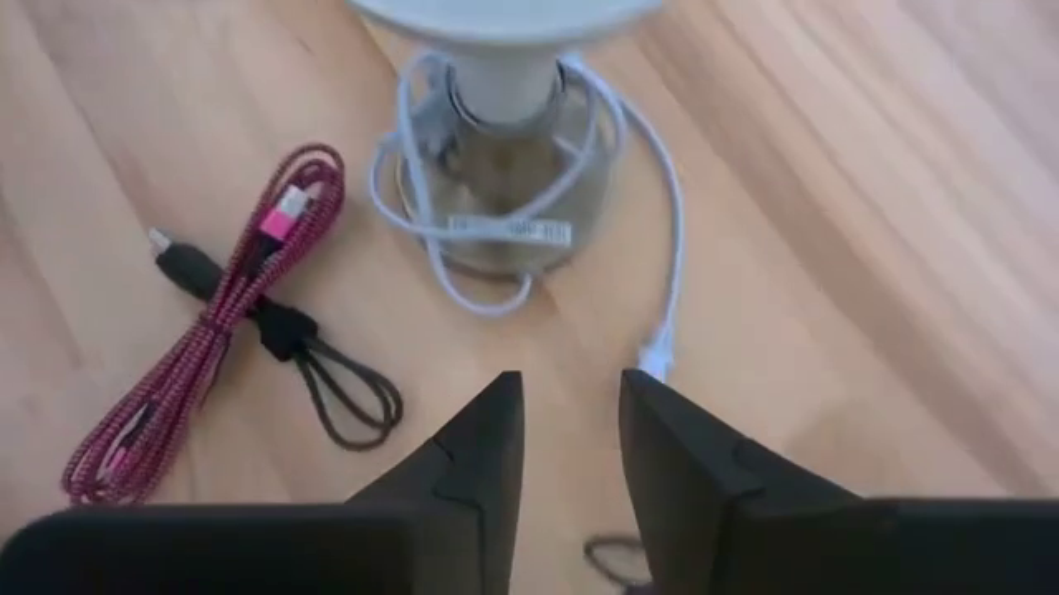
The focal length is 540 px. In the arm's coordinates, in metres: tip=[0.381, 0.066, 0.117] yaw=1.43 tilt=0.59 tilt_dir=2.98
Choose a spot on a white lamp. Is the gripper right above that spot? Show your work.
White lamp: pixel (495, 99)
Going straight down, the gripper lands at: (547, 410)
Gap right in the image ≈ -0.020 m
Gap up in the image ≈ 0.093 m
Image right, in the arm's axes = (cos(yaw), sin(yaw)) = (cos(1.43), sin(1.43)) = (0.140, 0.990)
Image up, in the arm's axes = (-sin(yaw), cos(yaw)) = (-0.990, 0.140)
Move = gap right * image right + gap up * image up = -0.020 * (0.140, 0.990) + 0.093 * (-0.990, 0.140) = (-0.095, -0.007) m
New position = tip + move = (0.381, 0.066) + (-0.095, -0.007) = (0.286, 0.059) m
Length of the move = sqrt((-0.095)^2 + (-0.007)^2) = 0.095 m
Lined up (within 0.02 m)? 0.095 >= 0.02, so no
